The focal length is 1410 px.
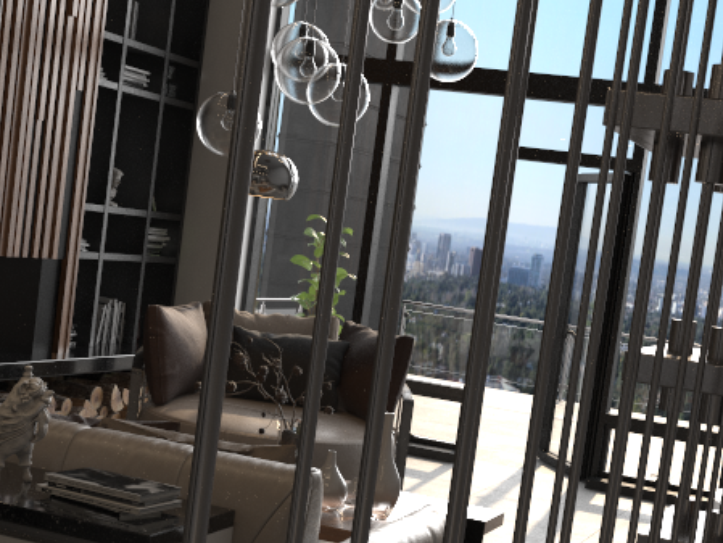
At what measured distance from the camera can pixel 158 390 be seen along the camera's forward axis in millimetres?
7121

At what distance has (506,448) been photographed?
32.5 feet

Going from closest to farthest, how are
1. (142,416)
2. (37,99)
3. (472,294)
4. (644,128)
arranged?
(644,128), (142,416), (37,99), (472,294)

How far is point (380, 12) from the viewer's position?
4971 millimetres

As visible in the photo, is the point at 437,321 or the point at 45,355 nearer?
the point at 45,355

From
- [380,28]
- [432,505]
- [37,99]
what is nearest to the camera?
[432,505]

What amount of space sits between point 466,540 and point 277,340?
252 centimetres

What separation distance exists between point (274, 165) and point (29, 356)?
6.95 feet

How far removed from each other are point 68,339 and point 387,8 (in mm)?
3977

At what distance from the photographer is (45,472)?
3542 millimetres

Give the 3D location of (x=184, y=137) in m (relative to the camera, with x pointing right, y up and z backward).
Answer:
(-1.19, 0.89, -9.64)

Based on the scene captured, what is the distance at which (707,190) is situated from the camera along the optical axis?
1.16 meters

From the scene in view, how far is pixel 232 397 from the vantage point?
25.0 ft

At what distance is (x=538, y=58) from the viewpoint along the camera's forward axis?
9.06 m

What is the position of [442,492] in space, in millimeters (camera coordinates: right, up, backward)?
(453, -1244, -7866)

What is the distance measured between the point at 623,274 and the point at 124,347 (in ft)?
10.4

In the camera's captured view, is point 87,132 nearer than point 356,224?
Yes

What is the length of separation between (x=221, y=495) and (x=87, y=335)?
554 cm

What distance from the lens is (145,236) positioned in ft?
30.3

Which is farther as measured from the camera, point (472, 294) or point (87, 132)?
point (472, 294)

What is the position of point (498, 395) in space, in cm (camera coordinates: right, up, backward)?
(131, -119, -1338)

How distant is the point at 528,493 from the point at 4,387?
7.99 m

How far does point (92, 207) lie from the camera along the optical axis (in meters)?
8.64
